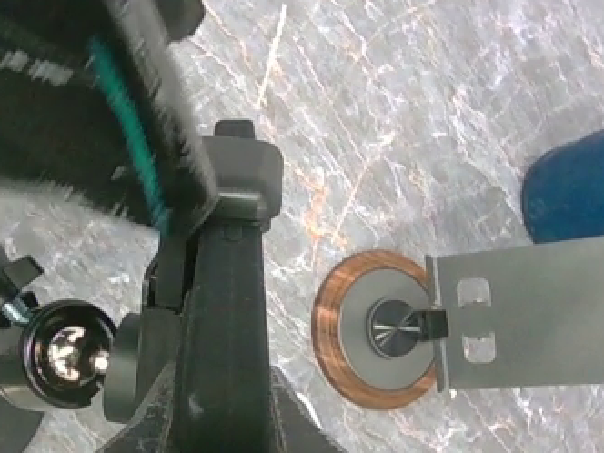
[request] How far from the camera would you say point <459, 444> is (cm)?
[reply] Roughly 43.9 centimeters.
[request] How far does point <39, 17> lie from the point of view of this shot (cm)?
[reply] Roughly 9.4 centimeters.
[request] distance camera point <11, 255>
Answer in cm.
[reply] Approximately 33.0 centimeters.
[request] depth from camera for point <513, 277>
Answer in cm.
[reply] That's 35.6 centimeters.
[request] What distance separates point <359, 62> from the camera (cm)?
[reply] I'd say 45.2 centimeters.
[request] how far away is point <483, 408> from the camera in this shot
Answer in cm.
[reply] Point <483, 408> sits about 45.3 centimeters away.
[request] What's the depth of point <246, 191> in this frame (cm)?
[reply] Estimated at 13.8 centimeters.
